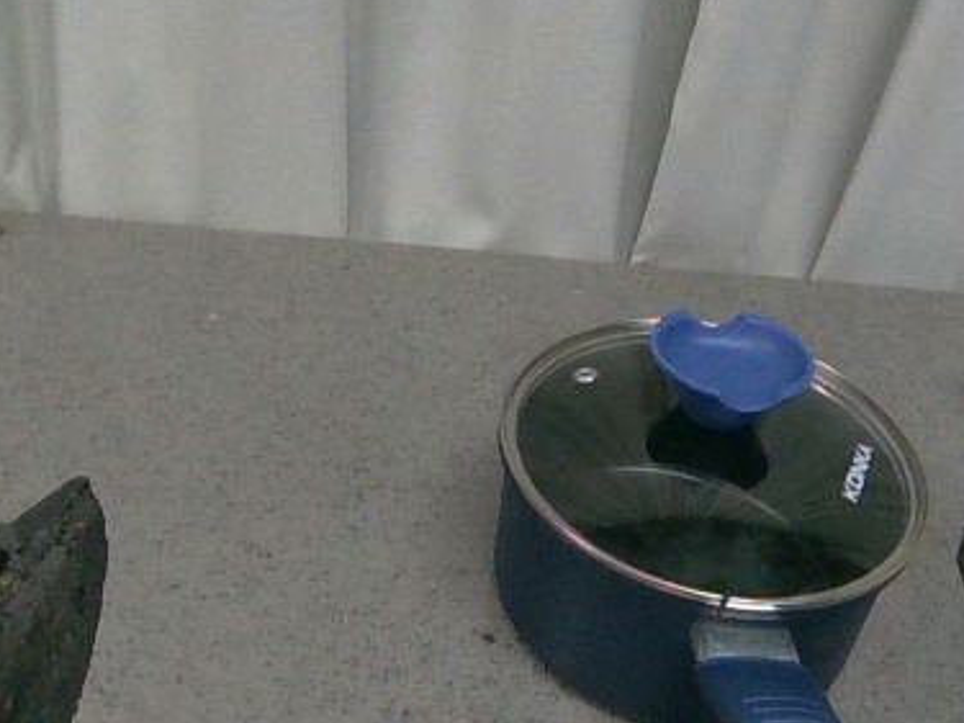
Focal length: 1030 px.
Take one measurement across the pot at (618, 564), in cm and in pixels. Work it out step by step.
Physical size ≈ 13.8 cm
Opposite edges: (509, 616), (861, 623)
Size in pixels = √((861 - 509)² + (623 - 616)²) = 352 px
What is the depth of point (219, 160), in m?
0.695
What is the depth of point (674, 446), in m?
0.420
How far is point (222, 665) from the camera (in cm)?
42.1
